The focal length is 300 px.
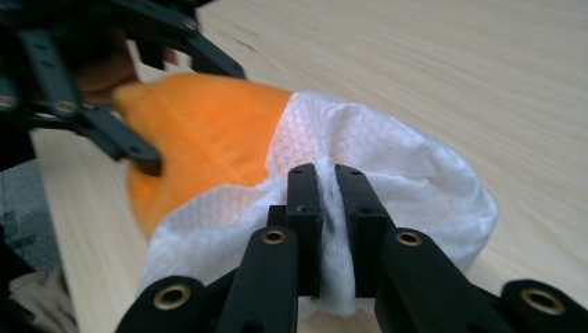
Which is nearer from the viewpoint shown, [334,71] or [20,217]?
[334,71]

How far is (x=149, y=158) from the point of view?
0.407ft

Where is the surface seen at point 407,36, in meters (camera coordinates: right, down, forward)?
(0.130, -0.148, 0.340)

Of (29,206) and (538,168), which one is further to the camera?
(29,206)

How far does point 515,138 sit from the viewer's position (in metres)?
0.226

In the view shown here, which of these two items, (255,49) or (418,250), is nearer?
(418,250)

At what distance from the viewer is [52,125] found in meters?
0.134

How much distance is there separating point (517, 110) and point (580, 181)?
0.239ft

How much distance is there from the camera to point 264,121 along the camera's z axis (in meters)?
0.127

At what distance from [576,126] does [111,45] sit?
324 millimetres

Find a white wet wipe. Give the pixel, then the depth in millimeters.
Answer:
(387, 157), 123 millimeters

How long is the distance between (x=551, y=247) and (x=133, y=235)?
274 mm

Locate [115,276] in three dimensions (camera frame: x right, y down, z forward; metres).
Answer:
(-0.122, 0.075, 0.206)

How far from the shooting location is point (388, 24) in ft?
1.194

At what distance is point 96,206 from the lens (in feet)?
0.825

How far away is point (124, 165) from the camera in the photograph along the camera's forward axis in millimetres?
278

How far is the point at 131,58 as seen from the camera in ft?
0.619

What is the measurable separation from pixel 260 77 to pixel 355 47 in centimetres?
11.4
